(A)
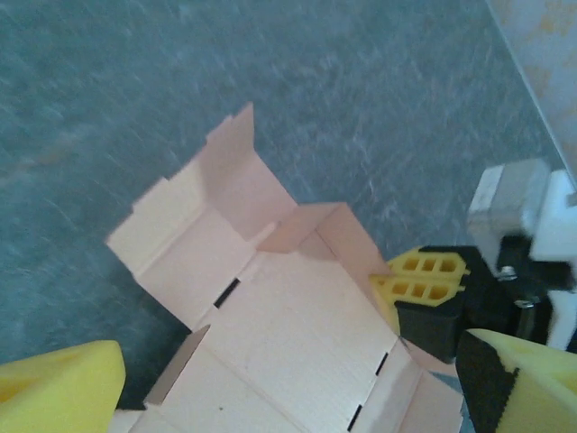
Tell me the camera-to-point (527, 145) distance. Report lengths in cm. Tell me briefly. About 47.6 cm.
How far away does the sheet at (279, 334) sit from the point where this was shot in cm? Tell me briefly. It's roughly 23.6 cm from the lens.
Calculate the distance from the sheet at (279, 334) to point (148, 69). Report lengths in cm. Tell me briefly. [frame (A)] approx 21.1 cm
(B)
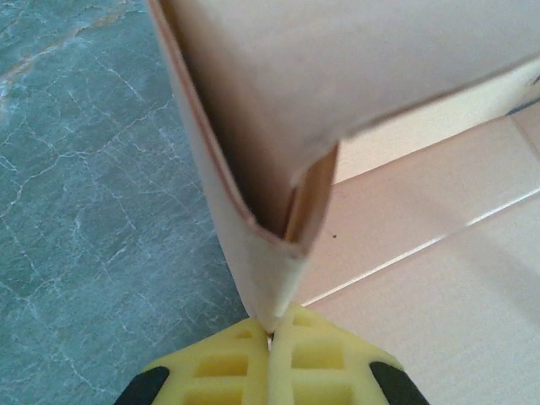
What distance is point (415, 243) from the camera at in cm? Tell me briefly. 13.5 cm from the camera.
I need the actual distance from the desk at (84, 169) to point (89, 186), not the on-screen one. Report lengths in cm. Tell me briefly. I get 0.8 cm.
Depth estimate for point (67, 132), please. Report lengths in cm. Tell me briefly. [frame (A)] It's about 22.4 cm away.
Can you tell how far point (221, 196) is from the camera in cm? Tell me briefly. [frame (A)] Close to 20.7 cm.
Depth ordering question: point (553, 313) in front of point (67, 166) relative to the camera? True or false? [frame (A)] True
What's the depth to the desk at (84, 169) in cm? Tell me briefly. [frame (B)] About 13.1 cm.
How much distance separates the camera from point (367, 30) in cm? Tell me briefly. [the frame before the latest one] Somewhere near 38.4 cm.
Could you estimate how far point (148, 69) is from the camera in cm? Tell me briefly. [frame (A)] It's 25.9 cm away.
